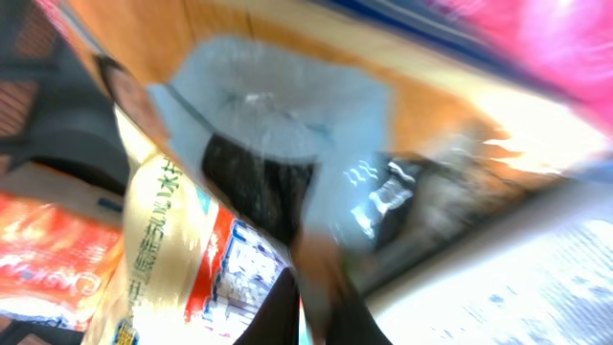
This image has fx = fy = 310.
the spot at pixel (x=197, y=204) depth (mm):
114
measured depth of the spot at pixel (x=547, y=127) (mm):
103
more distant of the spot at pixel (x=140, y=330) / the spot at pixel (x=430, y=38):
spot at pixel (x=140, y=330)
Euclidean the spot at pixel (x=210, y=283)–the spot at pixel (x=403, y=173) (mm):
86
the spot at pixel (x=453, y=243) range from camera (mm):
128
